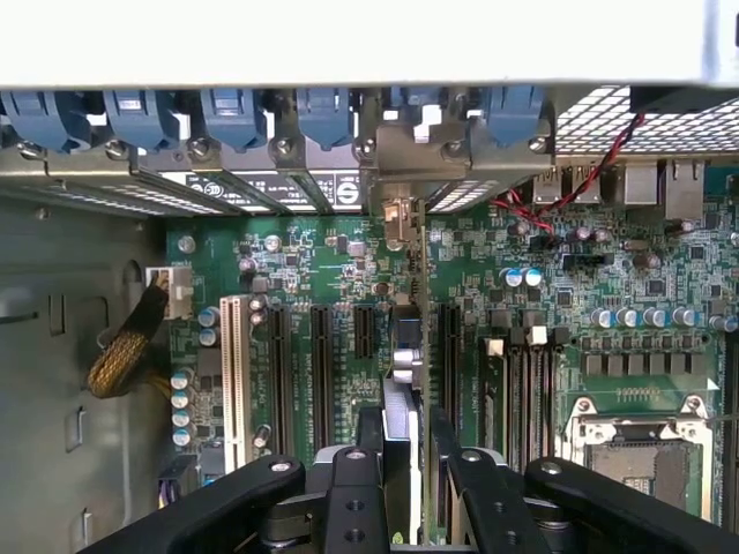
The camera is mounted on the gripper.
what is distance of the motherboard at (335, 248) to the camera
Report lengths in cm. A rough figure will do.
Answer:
It's roughly 22 cm from the lens.
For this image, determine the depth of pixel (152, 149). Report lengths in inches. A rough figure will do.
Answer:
Its depth is about 4 in.
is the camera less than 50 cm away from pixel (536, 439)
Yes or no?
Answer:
Yes
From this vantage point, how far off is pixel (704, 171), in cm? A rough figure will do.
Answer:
It's roughly 21 cm from the lens.
